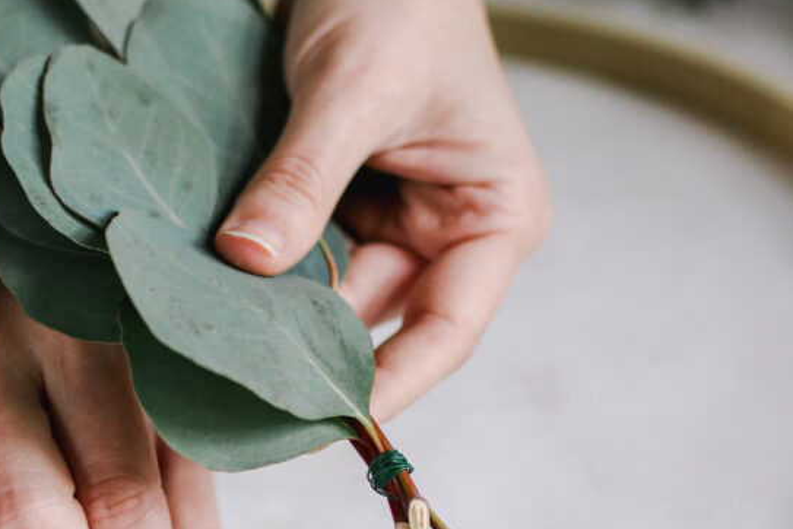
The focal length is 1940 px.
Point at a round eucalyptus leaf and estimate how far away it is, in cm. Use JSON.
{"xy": [244, 320], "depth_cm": 39.9}
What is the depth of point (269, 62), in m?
0.517
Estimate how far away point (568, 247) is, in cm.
60.2
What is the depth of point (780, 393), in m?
0.540
